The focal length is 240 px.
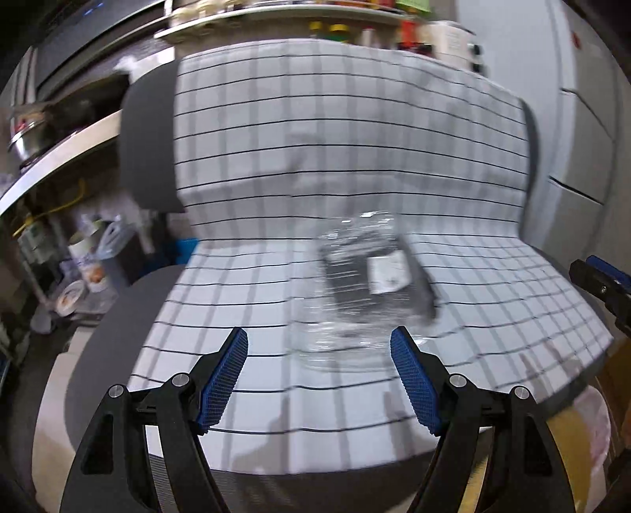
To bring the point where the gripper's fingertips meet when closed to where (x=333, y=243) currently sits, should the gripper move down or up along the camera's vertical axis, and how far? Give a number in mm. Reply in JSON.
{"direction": "up", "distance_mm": 73}

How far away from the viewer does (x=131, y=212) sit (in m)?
0.826

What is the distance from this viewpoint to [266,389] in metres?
0.188

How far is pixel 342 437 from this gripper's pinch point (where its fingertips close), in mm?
95

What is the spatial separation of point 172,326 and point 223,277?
0.108 meters

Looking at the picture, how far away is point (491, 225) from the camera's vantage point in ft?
1.384

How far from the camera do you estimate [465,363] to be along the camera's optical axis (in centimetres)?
18.7

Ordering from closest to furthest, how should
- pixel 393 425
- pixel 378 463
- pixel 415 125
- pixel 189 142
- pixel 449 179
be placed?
1. pixel 378 463
2. pixel 393 425
3. pixel 189 142
4. pixel 415 125
5. pixel 449 179

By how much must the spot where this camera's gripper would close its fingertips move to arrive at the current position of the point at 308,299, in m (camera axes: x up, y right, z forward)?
(-0.001, -0.010, 0.153)

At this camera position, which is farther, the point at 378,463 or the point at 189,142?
the point at 189,142

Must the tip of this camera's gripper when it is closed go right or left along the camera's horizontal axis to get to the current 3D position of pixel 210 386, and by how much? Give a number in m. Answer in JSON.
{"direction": "left", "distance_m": 0.037}

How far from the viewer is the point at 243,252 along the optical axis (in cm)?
38.6

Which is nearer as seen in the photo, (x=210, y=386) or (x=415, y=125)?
(x=210, y=386)

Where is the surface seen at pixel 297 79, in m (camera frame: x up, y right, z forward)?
(0.272, -0.030, 0.272)

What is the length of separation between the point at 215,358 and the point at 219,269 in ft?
0.930

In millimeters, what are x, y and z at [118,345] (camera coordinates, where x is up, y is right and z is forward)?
(-91, -238, 206)

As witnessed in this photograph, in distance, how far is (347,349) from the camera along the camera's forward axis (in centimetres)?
22.0

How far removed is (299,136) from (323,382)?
305mm

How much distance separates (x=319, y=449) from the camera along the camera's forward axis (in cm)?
14.3

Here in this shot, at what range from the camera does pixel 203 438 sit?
0.145 metres

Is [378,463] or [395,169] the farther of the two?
[395,169]

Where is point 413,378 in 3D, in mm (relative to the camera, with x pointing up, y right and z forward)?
(-43, 38, 85)

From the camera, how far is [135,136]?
0.261 meters

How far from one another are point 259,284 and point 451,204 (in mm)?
370

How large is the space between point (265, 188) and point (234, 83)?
17.7cm

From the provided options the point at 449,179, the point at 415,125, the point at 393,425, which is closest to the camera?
the point at 393,425

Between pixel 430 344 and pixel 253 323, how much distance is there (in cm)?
18.7
